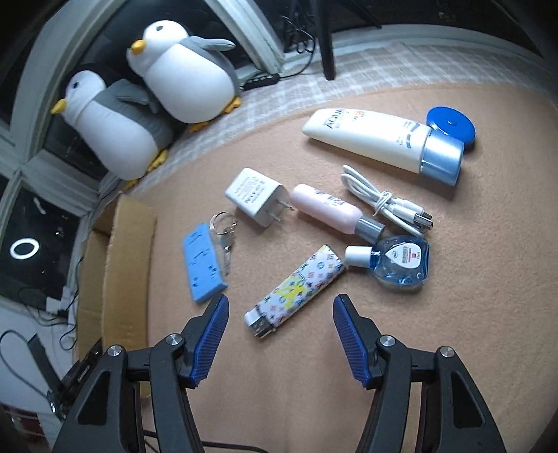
The blue clip, when compared with the patterned lighter in the photo, sits on the left.
Horizontally in the image, the white charger plug is, relative to the blue liquid bottle, to the left.
In this shot, the vertical image direction of the white lotion tube seen at (379,141) with respect to the blue clip is up.
